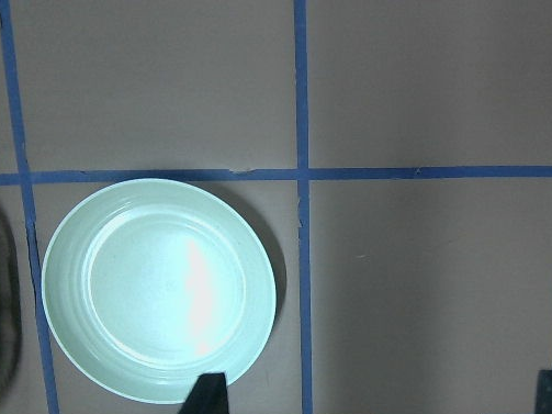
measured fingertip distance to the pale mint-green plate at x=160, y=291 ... 13.8 in
